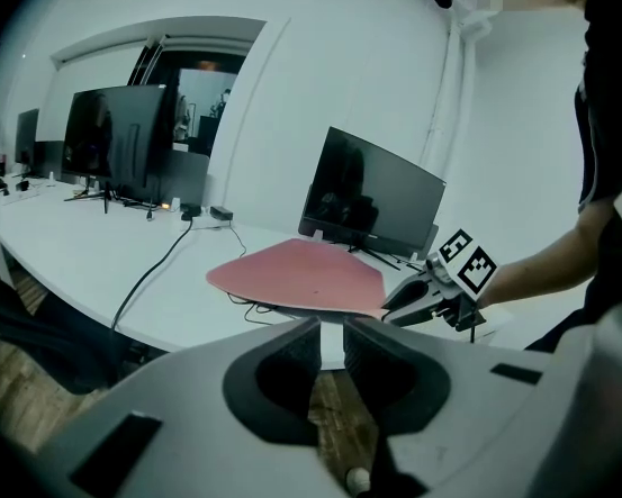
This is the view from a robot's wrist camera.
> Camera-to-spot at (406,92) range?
0.655 m
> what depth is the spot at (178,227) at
0.512 m
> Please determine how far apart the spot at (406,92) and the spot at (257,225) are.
1.132 m
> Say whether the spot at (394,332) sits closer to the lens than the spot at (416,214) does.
yes
